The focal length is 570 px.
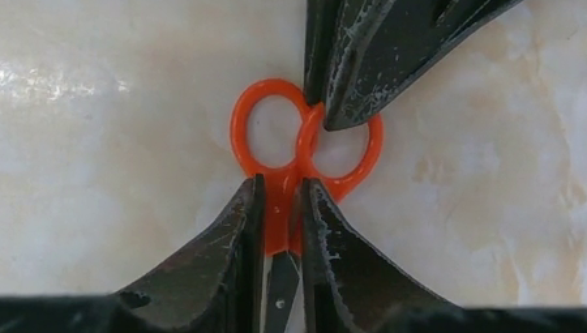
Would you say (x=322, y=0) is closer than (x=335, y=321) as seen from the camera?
No

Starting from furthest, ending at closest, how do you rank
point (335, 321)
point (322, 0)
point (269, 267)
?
point (269, 267)
point (322, 0)
point (335, 321)

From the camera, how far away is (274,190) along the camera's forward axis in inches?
6.08

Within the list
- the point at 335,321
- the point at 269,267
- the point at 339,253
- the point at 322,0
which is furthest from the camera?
the point at 269,267

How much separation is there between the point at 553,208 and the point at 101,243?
0.133m

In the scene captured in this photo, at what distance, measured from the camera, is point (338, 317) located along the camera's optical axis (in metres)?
0.067

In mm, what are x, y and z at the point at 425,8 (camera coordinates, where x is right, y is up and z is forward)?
(28, 33, 115)

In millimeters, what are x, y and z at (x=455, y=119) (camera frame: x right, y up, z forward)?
(48, 14, 165)

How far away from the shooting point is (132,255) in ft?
0.488

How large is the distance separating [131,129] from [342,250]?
7.3 cm

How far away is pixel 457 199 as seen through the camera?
6.58 inches

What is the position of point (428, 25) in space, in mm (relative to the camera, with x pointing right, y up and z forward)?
(29, 31, 120)

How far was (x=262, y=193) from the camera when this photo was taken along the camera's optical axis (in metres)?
0.137

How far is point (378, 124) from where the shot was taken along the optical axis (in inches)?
6.26

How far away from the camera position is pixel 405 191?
6.43 inches

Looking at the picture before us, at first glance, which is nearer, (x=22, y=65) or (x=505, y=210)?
(x=22, y=65)

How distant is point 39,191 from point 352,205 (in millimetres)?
82

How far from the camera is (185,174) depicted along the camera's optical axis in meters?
0.150

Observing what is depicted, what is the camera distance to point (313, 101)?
0.153 m

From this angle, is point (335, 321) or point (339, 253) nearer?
point (335, 321)

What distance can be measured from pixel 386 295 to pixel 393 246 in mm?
87

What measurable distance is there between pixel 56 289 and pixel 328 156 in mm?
78

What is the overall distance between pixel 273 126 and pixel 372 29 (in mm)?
48
